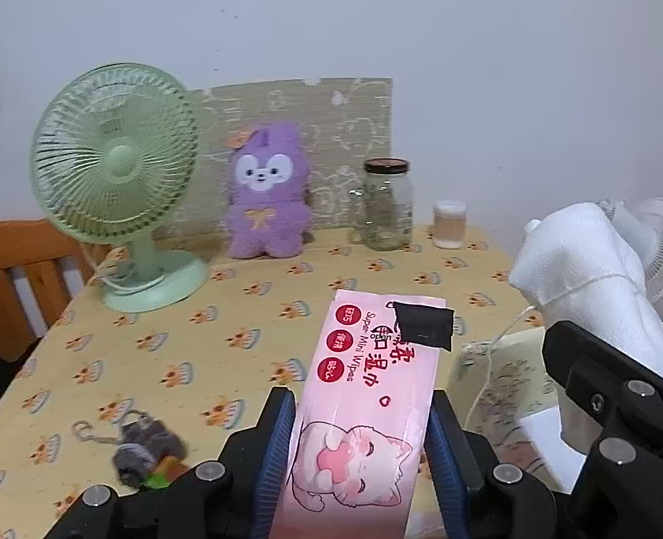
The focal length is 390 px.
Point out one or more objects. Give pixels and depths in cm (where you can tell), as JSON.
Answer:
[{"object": "small grey keychain plush", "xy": [142, 444], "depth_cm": 24.7}, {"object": "purple plush", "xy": [266, 199], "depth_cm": 59.3}, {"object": "green desk fan", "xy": [116, 171], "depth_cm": 37.4}, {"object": "glass jar", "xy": [386, 204]}, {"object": "small white-lidded pot", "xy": [450, 226], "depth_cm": 62.0}]

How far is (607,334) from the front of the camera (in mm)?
92

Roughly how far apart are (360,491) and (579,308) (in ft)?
0.283

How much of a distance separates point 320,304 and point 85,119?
366 mm

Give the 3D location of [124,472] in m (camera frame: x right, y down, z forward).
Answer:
(-0.155, 0.144, 0.227)

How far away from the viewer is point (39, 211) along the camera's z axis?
2.072 feet

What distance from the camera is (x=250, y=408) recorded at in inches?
12.97

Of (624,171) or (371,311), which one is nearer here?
(371,311)

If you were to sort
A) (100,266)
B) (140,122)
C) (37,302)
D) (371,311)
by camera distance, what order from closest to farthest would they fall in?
(371,311) < (140,122) < (100,266) < (37,302)

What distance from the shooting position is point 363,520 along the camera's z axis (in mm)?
90

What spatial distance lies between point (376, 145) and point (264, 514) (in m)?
0.671

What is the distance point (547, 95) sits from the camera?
64.5cm

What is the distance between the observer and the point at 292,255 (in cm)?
62.5

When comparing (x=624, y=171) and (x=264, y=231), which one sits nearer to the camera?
(x=264, y=231)

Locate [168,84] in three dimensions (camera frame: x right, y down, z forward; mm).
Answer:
(-191, -217, 389)

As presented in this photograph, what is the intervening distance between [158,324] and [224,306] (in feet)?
0.298

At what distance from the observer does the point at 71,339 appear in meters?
0.434

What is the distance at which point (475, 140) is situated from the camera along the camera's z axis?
68.3 centimetres
